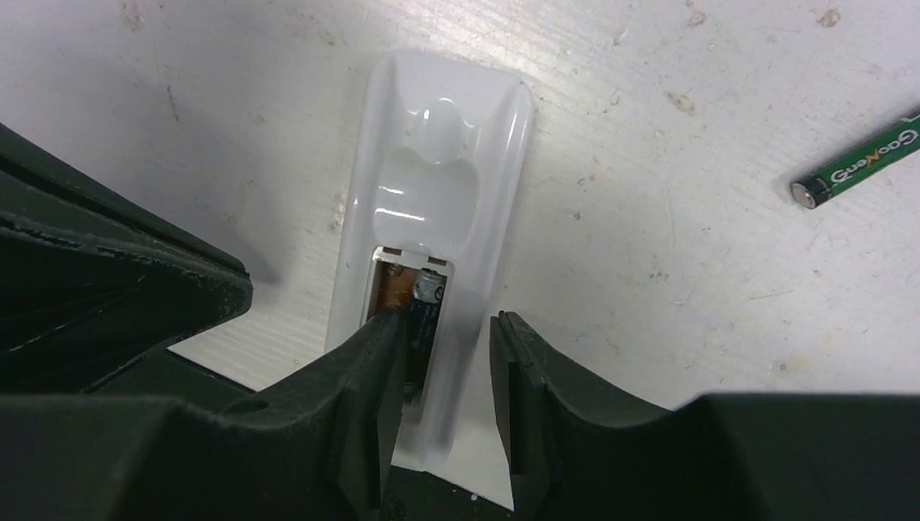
- If the gripper pushed the green battery at pixel (892, 145) sideways away from itself, which way would the green battery at pixel (892, 145) slide, left or right, from the camera's view?
- right
- When the green battery at pixel (892, 145) is pulled away from the dark battery at pixel (426, 299), which side of the green battery at pixel (892, 145) goes first, left or right?
- right
